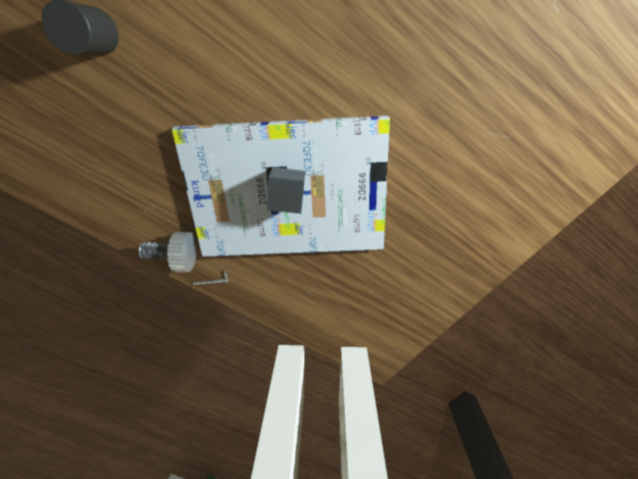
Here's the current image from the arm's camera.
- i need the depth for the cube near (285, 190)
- 279 millimeters
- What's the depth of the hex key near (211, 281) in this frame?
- 366 millimeters
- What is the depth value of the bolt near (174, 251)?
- 310 millimeters
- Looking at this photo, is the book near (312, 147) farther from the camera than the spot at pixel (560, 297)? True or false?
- false
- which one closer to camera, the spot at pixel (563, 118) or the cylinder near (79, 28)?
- the cylinder near (79, 28)
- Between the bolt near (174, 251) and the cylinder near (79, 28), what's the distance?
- 175 millimeters
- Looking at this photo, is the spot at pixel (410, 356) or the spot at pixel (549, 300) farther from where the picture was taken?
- the spot at pixel (549, 300)
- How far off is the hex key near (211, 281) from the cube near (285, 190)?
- 150 millimeters
